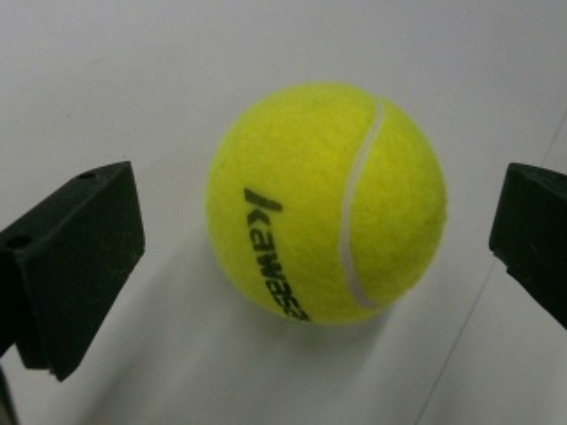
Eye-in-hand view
sensor-to-yellow tennis ball distance: 8.0 centimeters
the yellow tennis ball width, estimated: 5.8 centimeters
